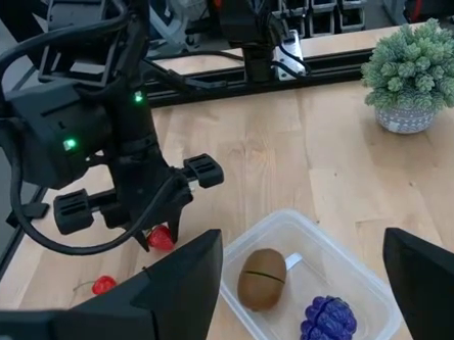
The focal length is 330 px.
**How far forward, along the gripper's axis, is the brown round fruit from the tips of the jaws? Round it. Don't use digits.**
Nineteen centimetres.

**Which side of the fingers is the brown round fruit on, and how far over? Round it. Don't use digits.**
Two centimetres left.

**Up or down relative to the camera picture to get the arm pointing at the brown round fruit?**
Down.

